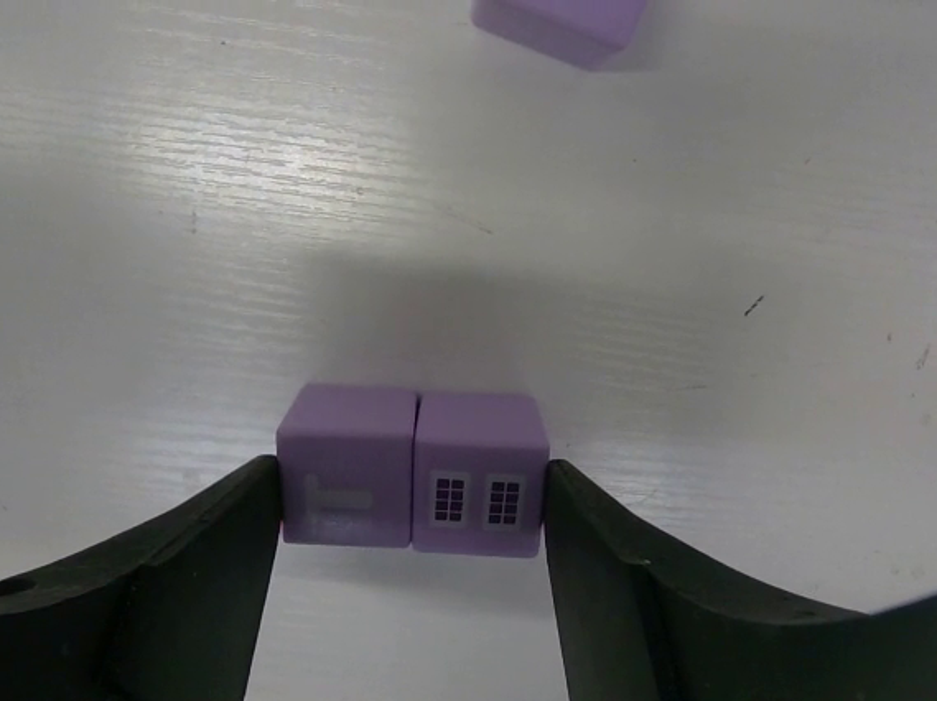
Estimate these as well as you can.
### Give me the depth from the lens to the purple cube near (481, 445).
about 137 mm

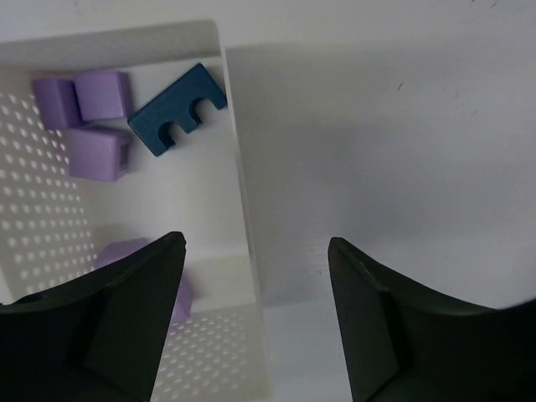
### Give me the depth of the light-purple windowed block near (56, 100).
about 213 mm

